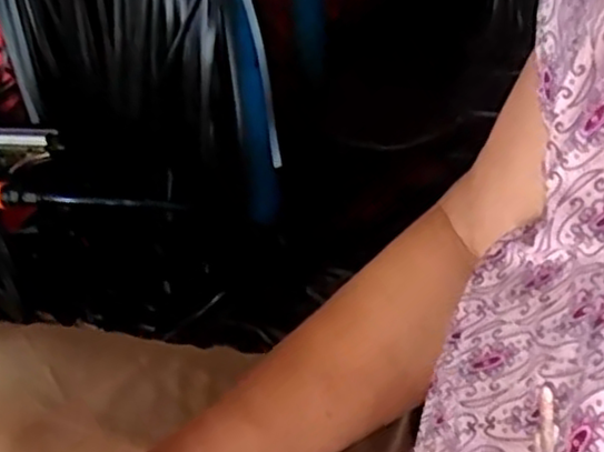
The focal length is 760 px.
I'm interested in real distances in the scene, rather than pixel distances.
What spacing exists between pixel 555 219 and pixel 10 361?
1.036 feet

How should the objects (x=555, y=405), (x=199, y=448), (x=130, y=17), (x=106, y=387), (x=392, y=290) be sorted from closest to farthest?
(x=555, y=405) < (x=199, y=448) < (x=392, y=290) < (x=106, y=387) < (x=130, y=17)

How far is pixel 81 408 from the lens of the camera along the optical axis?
0.415 meters

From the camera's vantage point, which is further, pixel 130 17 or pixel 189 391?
pixel 130 17

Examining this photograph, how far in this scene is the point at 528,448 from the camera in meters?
0.225

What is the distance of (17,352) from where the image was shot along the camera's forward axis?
433 millimetres

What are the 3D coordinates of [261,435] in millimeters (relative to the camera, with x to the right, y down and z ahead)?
(-19, 97, 348)

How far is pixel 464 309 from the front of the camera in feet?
0.962

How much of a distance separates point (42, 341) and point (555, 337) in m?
0.312

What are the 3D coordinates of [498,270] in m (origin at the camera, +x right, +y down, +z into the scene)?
(0.073, 0.017, 0.289)

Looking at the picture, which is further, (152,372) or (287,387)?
(152,372)

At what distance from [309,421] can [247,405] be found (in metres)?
0.030

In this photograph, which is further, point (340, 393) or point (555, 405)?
point (340, 393)

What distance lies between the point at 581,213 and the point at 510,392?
6.1 centimetres

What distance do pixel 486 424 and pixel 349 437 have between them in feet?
0.437

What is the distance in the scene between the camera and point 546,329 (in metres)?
0.245

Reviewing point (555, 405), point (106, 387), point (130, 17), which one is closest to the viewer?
point (555, 405)

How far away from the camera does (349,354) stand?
1.208 ft

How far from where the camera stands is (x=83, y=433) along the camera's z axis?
0.408m

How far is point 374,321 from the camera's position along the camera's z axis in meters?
0.374

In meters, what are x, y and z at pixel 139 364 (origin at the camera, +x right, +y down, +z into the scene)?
(-0.097, 0.083, 0.444)

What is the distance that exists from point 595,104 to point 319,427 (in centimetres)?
19.5

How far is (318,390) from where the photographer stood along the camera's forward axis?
361 millimetres
